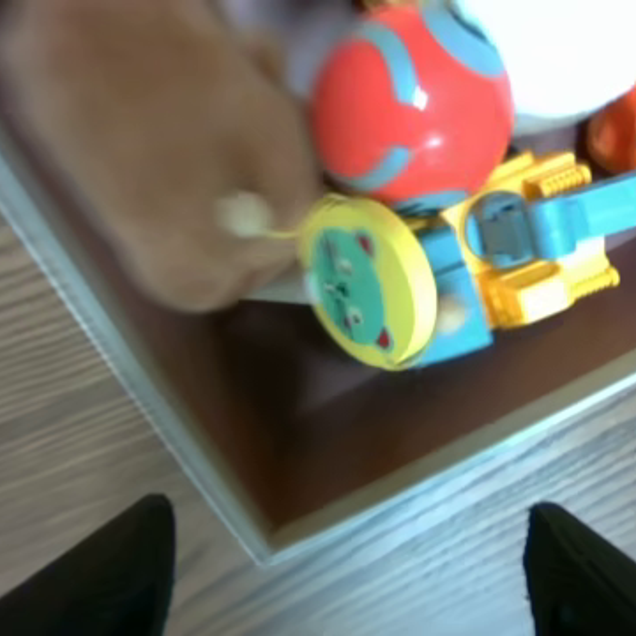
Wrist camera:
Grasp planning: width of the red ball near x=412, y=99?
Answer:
The width across the red ball near x=412, y=99 works out to 5.3 centimeters.
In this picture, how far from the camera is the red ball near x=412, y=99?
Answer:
The red ball near x=412, y=99 appears at a camera distance of 14.4 centimeters.
